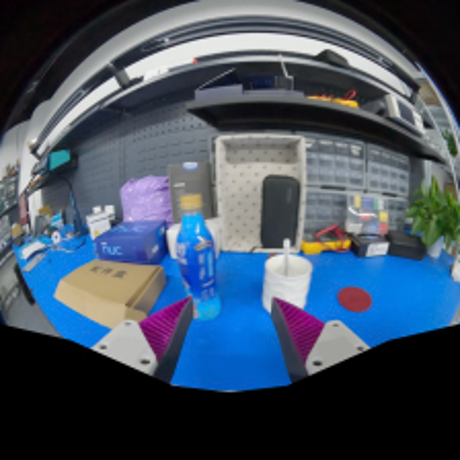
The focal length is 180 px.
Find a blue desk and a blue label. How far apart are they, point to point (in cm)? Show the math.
Blue desk: at (237, 346), depth ≈ 23.6 cm
Blue label: at (198, 265), depth ≈ 25.5 cm
Difference in the image plane ≈ 14.1 cm
Depth difference = 25.5 - 23.6 = 1.9 cm
Total distance = √(difference in the image plane² + depth difference²) = √(14.1² + 1.9²) = 14.2 cm
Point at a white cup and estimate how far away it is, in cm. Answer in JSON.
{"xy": [288, 280], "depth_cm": 25.9}
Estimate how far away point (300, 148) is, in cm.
43.7
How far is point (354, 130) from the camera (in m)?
0.51
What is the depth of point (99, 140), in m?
0.80
